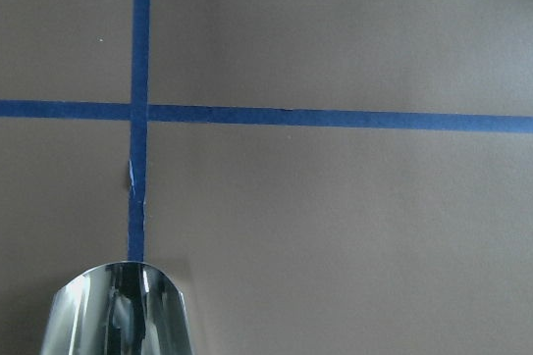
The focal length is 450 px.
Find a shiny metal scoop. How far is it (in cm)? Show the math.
Position in the image: (117, 349)
Endpoints: (43, 344), (189, 344)
Apparent size = 189 − 43 = 146 px
Actual size ≈ 8.0 cm
Depth = focal length × actual size ÷ apparent size = 450 × 8.0 ÷ 146 = 24.7 cm
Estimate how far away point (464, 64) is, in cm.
28.1
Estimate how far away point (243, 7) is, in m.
0.273
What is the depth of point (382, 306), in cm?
28.4
